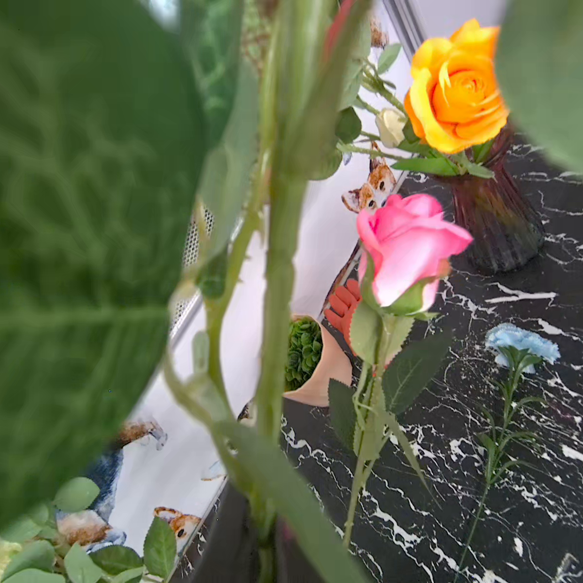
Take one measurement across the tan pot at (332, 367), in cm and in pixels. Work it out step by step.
Actual span: about 10.3 cm
Edge pixels: (309, 405), (338, 344)
Span in the image = sqrt((338 - 309)^2 + (405 - 344)^2) = 68 px
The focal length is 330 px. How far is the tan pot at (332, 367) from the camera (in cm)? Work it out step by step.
Depth = focal length * actual span / span in the image = 330 * 10.3 / 68 = 50.0 cm
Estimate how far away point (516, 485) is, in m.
0.378
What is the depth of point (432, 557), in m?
0.399
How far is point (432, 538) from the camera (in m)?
0.406
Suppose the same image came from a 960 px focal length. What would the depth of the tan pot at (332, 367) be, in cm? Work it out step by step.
Depth = focal length * actual span / span in the image = 960 * 10.3 / 68 = 145.4 cm
